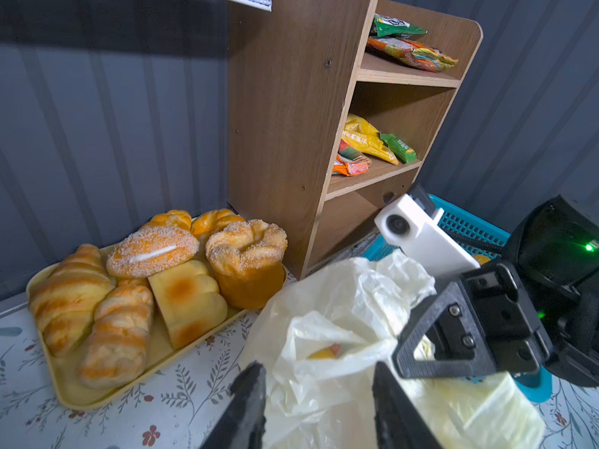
How far are you from the bag @ (349, 305)? Measure from the fingertips. Measure in inches.
=> 3.1
